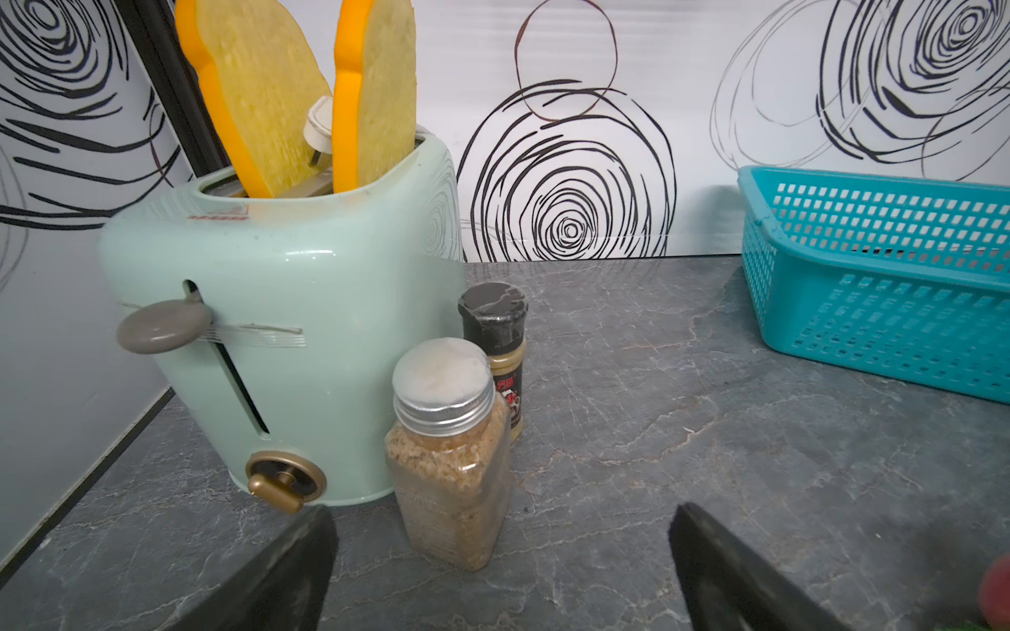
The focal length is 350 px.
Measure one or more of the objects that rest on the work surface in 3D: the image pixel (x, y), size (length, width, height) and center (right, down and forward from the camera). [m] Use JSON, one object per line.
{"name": "square glass spice jar", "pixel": [448, 447], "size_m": [0.046, 0.044, 0.116], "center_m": [-0.023, 0.074, 0.174]}

